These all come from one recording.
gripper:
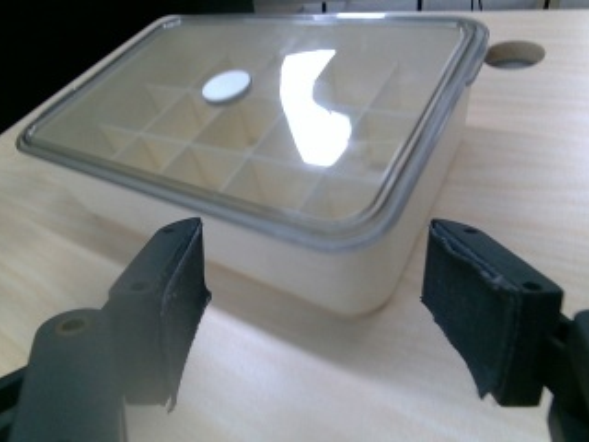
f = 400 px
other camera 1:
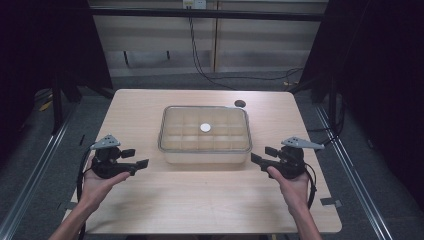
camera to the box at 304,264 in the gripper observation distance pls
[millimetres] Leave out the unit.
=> 201
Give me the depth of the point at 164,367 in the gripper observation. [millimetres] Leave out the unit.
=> 73
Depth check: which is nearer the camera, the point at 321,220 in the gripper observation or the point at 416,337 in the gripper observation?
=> point at 321,220 in the gripper observation
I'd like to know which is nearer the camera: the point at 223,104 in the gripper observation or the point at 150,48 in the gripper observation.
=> point at 223,104 in the gripper observation
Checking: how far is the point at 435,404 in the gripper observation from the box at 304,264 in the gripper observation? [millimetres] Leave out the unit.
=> 91
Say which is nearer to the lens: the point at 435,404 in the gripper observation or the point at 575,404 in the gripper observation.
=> point at 575,404 in the gripper observation
